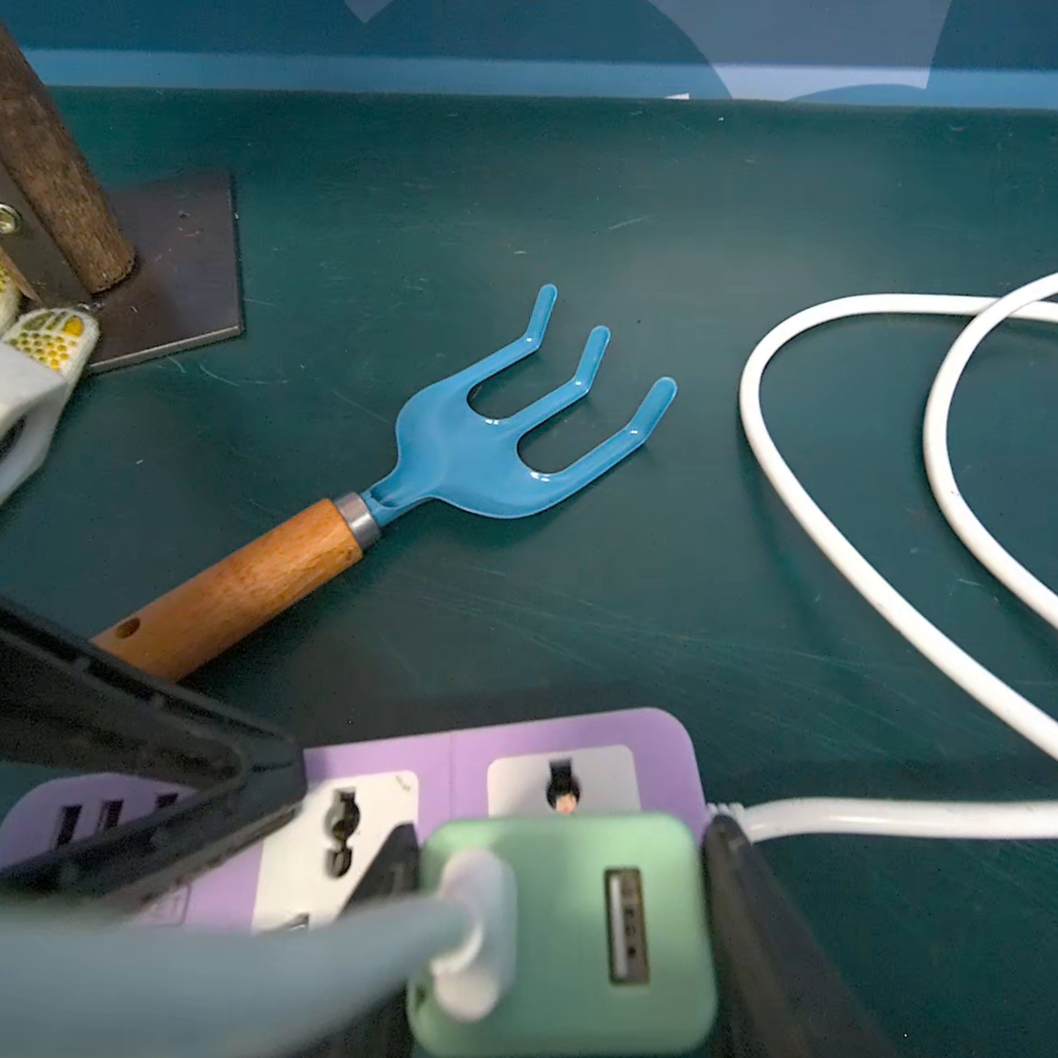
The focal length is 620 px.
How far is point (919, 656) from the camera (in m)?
0.184
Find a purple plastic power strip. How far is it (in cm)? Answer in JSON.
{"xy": [448, 761], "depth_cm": 13.7}
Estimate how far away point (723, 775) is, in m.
0.168
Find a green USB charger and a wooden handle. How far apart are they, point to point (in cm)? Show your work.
Green USB charger: at (613, 977), depth: about 7.1 cm
Wooden handle: at (192, 623), depth: about 18.0 cm
Gap across the image: about 11.3 cm
Depth gap = 18.0 - 7.1 = 10.9 cm
Straight-line distance = sqrt(gap across the image^2 + depth gap^2) = sqrt(11.3^2 + 10.9^2) = 15.7 cm
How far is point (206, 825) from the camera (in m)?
0.120
